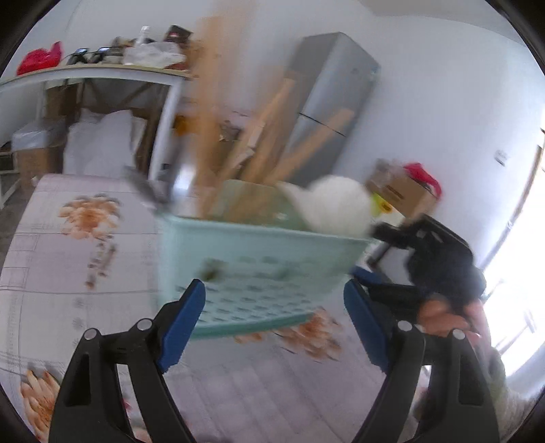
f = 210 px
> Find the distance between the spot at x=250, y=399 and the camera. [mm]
159 millimeters
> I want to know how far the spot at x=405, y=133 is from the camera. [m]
1.449 meters
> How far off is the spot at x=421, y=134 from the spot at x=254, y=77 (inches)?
66.4 inches
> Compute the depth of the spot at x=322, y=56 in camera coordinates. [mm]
1343 millimeters
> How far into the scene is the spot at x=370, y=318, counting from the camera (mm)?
80 millimeters
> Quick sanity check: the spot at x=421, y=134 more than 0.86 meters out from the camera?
Yes
